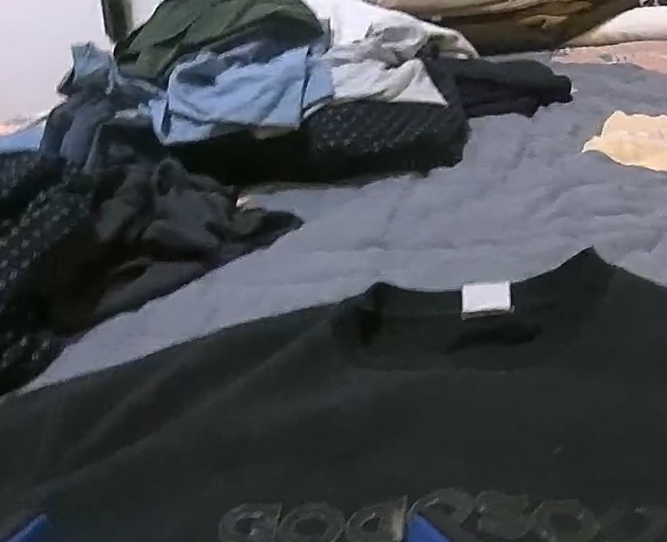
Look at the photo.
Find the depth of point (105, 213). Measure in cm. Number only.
61
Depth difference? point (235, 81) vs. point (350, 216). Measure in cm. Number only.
13
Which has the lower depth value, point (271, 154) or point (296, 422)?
point (296, 422)
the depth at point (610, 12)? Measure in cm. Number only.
126
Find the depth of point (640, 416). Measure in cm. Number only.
34
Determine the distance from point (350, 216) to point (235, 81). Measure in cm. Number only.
25
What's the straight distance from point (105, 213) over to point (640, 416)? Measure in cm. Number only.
48
